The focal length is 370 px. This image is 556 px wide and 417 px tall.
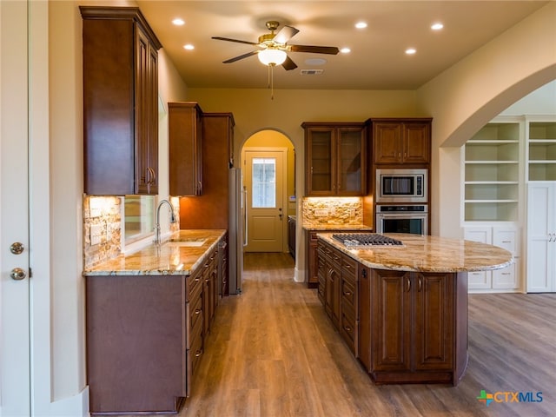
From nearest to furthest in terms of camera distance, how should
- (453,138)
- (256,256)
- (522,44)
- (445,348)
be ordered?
1. (445,348)
2. (522,44)
3. (453,138)
4. (256,256)

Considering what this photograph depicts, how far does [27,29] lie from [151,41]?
764 millimetres

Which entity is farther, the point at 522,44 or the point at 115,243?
the point at 522,44

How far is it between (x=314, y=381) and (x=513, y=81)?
338cm

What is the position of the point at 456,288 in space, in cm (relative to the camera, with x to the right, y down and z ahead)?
(124, 56, 256)

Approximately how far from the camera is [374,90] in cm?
598

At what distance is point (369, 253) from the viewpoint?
2.87 meters

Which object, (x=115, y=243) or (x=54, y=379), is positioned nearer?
(x=54, y=379)

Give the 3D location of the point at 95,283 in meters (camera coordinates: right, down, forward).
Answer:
(-1.12, 0.46, 2.26)

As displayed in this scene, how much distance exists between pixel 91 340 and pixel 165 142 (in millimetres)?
2497

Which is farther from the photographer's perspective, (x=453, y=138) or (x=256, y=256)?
(x=256, y=256)

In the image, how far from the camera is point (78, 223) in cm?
217

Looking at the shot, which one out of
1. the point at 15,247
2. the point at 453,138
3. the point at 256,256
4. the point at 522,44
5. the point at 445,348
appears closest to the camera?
the point at 15,247

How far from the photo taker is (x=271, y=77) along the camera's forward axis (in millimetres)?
5230

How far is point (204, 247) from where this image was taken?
10.9 ft

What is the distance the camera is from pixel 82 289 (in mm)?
2223

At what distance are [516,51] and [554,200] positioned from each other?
249cm

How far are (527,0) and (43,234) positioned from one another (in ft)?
13.4

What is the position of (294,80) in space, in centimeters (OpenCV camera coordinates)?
(25, -187, 538)

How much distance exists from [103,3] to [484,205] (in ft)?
17.7

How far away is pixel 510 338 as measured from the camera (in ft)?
11.7

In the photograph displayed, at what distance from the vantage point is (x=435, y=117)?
5.30 m

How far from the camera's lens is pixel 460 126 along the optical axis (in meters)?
4.62
